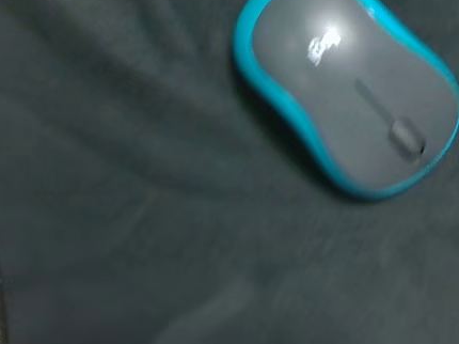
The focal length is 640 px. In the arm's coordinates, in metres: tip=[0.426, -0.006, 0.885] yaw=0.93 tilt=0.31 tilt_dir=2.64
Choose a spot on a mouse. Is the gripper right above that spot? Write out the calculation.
Mouse: at (368, 98)
Going straight down, the gripper lands at: (260, 166)
Offset right in the image ≈ 0.040 m
Offset up in the image ≈ 0.028 m
Image right, in the arm's axes = (cos(yaw), sin(yaw)) = (cos(0.93), sin(0.93)) = (0.598, 0.802)
Image up, in the arm's axes = (-sin(yaw), cos(yaw)) = (-0.802, 0.598)
Move = offset right * image right + offset up * image up = 0.040 * (0.598, 0.802) + 0.028 * (-0.802, 0.598) = (0.001, 0.049) m
New position = tip + move = (0.426, -0.006) + (0.001, 0.049) = (0.427, 0.043) m
Distance to move = sqrt(0.001^2 + 0.049^2) = 0.049 m
Lined up (within 0.02 m)? 0.049 >= 0.02, so no
